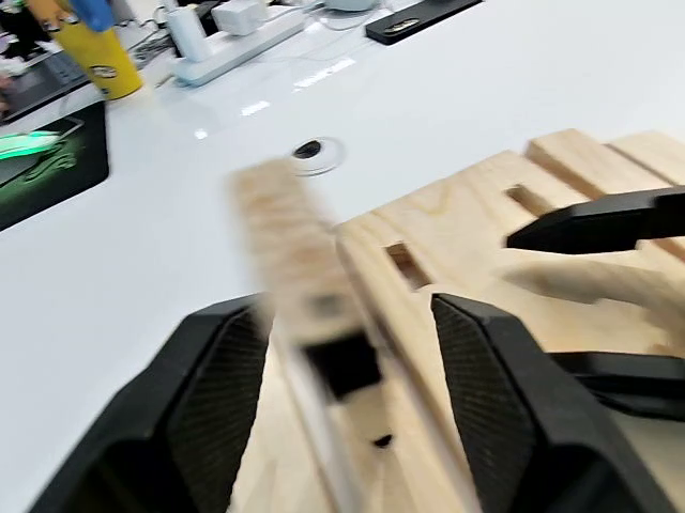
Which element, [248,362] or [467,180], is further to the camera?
[467,180]

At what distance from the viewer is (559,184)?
0.628 ft

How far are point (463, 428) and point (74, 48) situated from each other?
0.664 m

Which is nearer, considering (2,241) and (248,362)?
(248,362)

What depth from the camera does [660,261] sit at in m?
0.150

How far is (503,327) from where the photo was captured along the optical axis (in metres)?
0.067

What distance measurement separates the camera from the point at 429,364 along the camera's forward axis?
0.143 m

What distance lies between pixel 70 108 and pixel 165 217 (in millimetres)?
434

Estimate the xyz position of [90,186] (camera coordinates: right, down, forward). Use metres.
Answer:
(-0.281, -0.103, 0.352)

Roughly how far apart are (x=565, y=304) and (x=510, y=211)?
63 millimetres

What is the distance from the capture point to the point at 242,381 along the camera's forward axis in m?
0.078

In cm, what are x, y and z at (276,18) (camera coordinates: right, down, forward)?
(-11.3, -40.8, 50.4)

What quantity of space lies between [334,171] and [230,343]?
0.233m

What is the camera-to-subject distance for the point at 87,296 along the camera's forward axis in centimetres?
24.7

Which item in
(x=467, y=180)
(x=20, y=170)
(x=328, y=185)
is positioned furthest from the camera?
(x=20, y=170)

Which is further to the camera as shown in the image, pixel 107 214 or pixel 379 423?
pixel 107 214

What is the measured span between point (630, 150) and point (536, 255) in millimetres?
107

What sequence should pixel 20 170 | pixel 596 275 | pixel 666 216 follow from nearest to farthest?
pixel 666 216 → pixel 596 275 → pixel 20 170

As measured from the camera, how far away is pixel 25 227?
13.01 inches

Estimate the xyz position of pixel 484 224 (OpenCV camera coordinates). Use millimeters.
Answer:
(76, -31, 182)

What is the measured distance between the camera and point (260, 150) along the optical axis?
324 mm

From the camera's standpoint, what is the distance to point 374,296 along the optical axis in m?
0.170

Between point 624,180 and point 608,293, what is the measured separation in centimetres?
8.2
